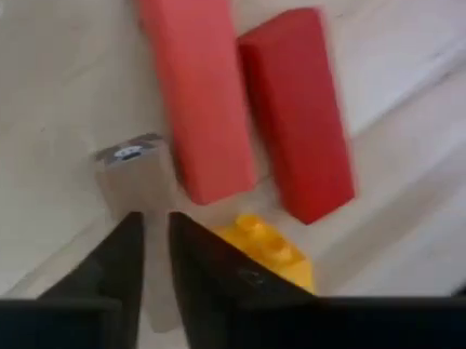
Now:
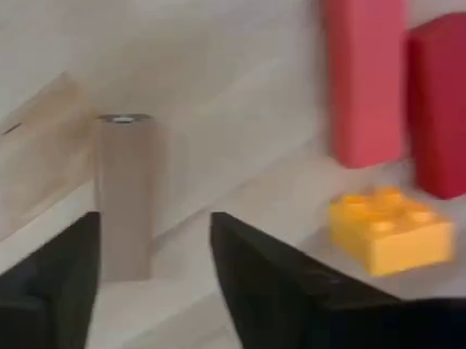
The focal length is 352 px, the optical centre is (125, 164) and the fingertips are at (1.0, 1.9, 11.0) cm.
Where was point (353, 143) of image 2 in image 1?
[196, 171]
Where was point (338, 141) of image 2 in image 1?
[181, 170]
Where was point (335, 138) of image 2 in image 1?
[178, 167]
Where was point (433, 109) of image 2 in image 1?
[282, 125]
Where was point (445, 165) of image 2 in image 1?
[303, 185]
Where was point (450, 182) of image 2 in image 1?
[312, 204]
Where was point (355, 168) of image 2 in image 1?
[205, 203]
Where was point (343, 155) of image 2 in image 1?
[190, 187]
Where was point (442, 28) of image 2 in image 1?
[280, 28]
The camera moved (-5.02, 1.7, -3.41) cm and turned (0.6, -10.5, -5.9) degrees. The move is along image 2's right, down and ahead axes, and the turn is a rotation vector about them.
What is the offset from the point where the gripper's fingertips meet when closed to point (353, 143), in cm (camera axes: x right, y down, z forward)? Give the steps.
In image 1: (196, 171)
Lens distortion: small
With the camera's turn undone = (196, 171) rotated by (-0.6, 10.5, 5.9) degrees = (265, 186)
Shift in x = 265 - 353 = -88 px
Pixels from centre = 265 - 125 = 140 px
Depth = (focal length * move right - pixels from centre * move ahead) / shift = (352 * (-5.02) - 140 * (-3.41)) / (-88) = (-1767.04 - (-477.4)) / (-88) = -1289.64 / (-88) = 14.7 cm
Right of the camera = (x - centre x) * depth / focal length = (353 - 125) * 14.7 / 352 = 9.5 cm
Down from the camera = (y - centre y) * depth / focal length = (143 - 164) * 14.7 / 352 = -0.9 cm
From the fingertips = (right, down, depth) - fingertips = (9.5, -0.9, 14.7) - (1.0, 1.9, 11.0) = (8.5, -2.8, 3.7) cm
Between the fingers? no
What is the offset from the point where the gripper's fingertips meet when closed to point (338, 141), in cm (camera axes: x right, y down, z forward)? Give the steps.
In image 1: (181, 170)
Lens distortion: small
With the camera's turn undone = (181, 170) rotated by (-0.6, 10.5, 5.9) degrees = (249, 184)
Shift in x = 249 - 338 = -89 px
Pixels from centre = 249 - 125 = 124 px
Depth = (focal length * move right - pixels from centre * move ahead) / shift = (352 * (-5.02) - 124 * (-3.41)) / (-89) = (-1767.04 - (-422.84)) / (-89) = -1344.2 / (-89) = 15.1 cm
Right of the camera = (x - centre x) * depth / focal length = (338 - 125) * 15.1 / 352 = 9.1 cm
Down from the camera = (y - centre y) * depth / focal length = (141 - 164) * 15.1 / 352 = -1.0 cm
From the fingertips = (right, down, depth) - fingertips = (9.1, -1.0, 15.1) - (1.0, 1.9, 11.0) = (8.1, -2.9, 4.1) cm
Between the fingers? no
